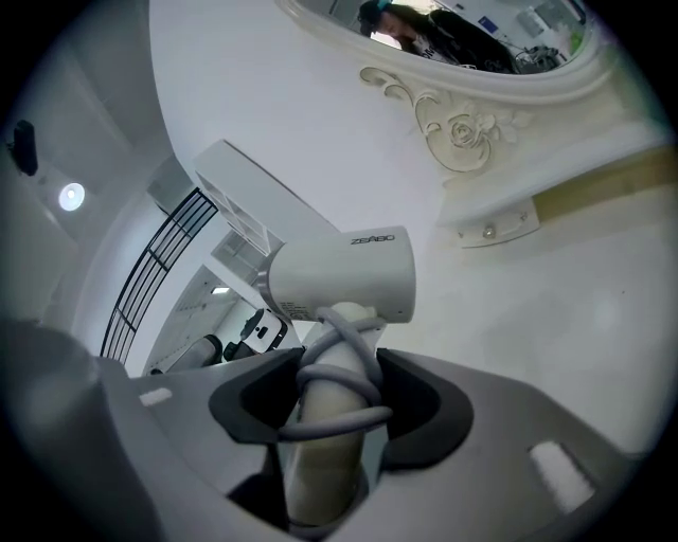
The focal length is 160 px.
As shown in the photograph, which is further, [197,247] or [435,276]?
[197,247]

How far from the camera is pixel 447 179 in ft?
0.958

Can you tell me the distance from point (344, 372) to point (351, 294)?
0.151 ft

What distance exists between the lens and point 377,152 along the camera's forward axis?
38.8cm

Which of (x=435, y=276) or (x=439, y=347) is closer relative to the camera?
(x=439, y=347)

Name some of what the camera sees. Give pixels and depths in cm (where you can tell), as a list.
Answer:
- hair dryer (344, 277): 10.1 cm
- cord (341, 373)

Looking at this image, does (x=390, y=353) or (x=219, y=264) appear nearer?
(x=390, y=353)

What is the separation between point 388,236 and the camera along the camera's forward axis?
0.101 meters

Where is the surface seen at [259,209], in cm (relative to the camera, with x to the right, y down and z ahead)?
(-40.9, -31.1, 73.7)

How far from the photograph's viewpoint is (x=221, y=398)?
4.4 cm

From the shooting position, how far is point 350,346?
0.293 feet

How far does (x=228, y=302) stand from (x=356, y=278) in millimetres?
5225

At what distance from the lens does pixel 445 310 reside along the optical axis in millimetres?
253

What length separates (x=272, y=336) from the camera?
189.9 cm

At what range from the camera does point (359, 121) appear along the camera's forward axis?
32.9 cm

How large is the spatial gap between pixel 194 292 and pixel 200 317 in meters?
1.436

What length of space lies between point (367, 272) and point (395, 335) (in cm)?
28.5

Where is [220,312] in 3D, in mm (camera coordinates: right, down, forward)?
(-3445, 1251, 3957)
